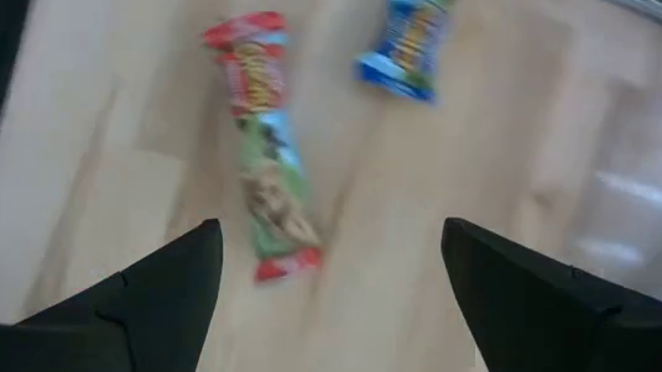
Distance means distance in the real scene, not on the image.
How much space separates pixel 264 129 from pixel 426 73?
0.081 m

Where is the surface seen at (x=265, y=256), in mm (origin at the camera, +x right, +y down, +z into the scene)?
(-34, 36, 204)

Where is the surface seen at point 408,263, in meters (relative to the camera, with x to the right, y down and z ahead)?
(0.041, 0.041, 0.217)

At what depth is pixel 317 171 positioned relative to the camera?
20.9 cm

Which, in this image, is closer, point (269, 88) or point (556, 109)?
point (269, 88)

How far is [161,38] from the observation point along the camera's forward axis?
0.197 metres

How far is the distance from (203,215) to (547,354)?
170 mm

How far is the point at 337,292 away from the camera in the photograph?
0.215 m

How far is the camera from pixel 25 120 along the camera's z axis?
19.4 centimetres

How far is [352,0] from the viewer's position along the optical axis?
20.3cm

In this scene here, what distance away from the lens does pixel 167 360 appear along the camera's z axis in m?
0.072

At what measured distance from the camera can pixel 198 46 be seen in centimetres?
19.9

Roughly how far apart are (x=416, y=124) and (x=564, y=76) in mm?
82

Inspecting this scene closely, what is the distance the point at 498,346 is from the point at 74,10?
0.755 feet

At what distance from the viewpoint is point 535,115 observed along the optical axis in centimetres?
21.6

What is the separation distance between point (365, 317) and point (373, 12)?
15.9 cm

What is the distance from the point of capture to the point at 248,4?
199 mm

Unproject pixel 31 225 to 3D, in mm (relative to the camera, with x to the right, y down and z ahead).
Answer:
(-155, 21, 198)

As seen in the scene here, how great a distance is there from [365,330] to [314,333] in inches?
1.06

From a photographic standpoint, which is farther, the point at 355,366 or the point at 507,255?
the point at 355,366

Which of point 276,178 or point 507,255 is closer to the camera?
point 507,255
